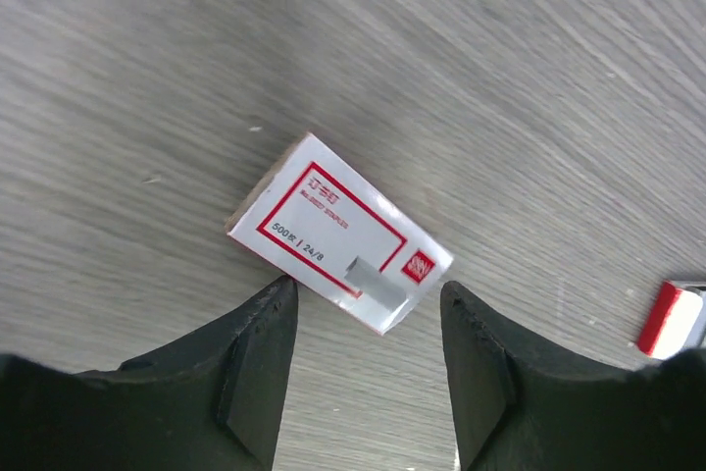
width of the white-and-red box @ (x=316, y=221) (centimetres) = 3.7
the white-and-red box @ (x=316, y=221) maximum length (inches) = 2.6
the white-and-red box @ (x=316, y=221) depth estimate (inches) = 5.1
